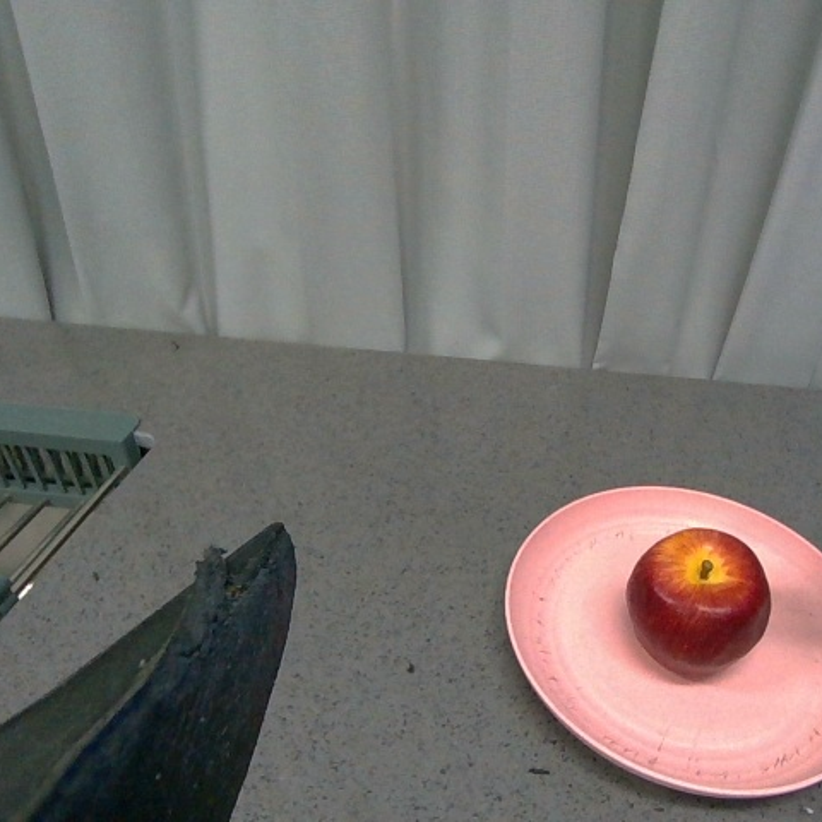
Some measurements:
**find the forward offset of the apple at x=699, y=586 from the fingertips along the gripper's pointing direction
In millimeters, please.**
202 mm.

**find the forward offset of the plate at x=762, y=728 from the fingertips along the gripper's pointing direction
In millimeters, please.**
165 mm.

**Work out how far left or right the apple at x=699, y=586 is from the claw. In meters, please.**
Right: 0.096 m.

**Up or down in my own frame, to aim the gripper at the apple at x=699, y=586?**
Down.

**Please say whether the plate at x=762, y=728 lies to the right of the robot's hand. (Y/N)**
Y.

